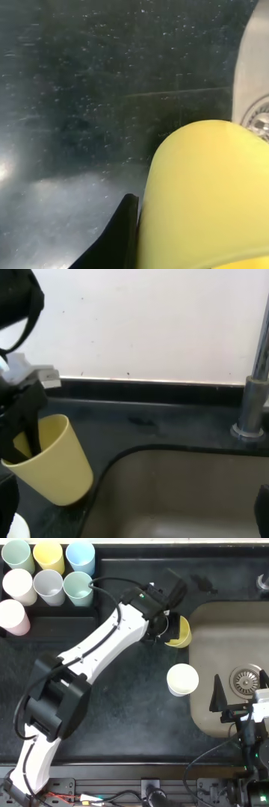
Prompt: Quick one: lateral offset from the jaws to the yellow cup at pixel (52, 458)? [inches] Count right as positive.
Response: -3.3

